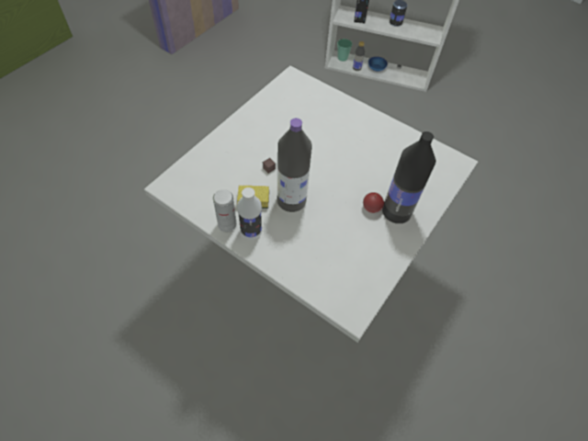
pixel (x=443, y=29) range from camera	238 centimetres
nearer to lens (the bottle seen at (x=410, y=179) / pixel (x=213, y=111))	the bottle seen at (x=410, y=179)
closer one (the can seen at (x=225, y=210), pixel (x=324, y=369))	the can seen at (x=225, y=210)
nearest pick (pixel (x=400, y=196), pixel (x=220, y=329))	pixel (x=400, y=196)
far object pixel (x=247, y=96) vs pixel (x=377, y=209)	pixel (x=247, y=96)
